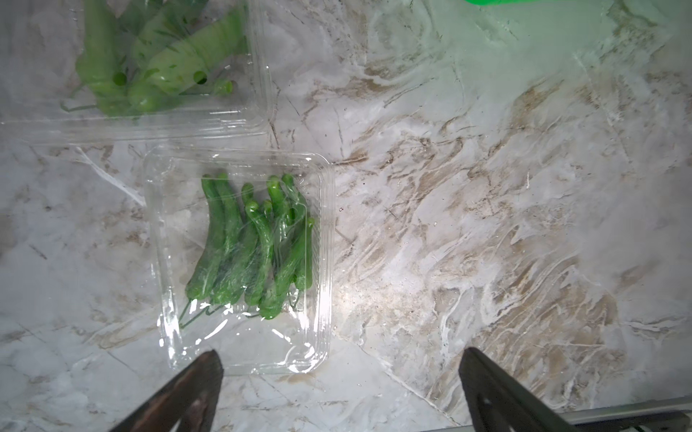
Query: How broad is the container at [284, 344]? No need to be exact. Write numbers in words.
Result: seventeen centimetres
Query: How far from the camera would you say the container at [284, 344] is? No need to be exact. Write numbers in words.
Result: twenty-seven centimetres
